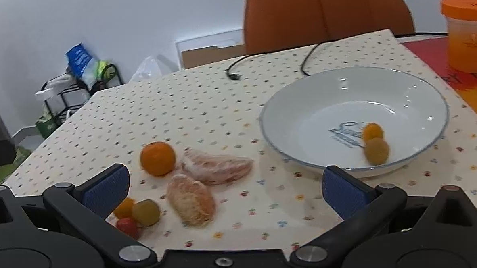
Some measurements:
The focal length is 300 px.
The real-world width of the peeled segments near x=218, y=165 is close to 34 mm.
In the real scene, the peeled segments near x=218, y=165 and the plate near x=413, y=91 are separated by 246 mm, point to point.
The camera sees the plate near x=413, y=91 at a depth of 311 mm.
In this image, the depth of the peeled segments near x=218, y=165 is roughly 301 mm.
